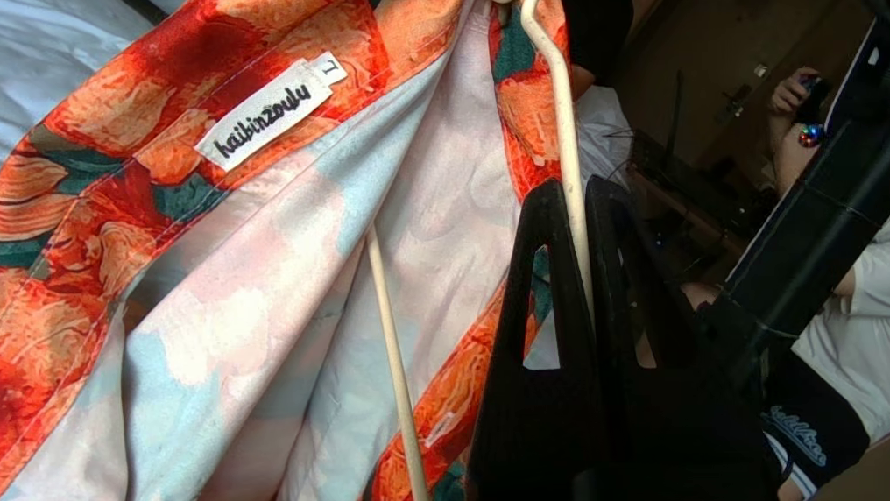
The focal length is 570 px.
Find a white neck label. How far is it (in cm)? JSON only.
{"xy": [277, 107], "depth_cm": 18.2}
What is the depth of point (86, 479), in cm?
19.4
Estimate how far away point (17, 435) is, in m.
0.190
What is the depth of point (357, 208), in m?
0.192
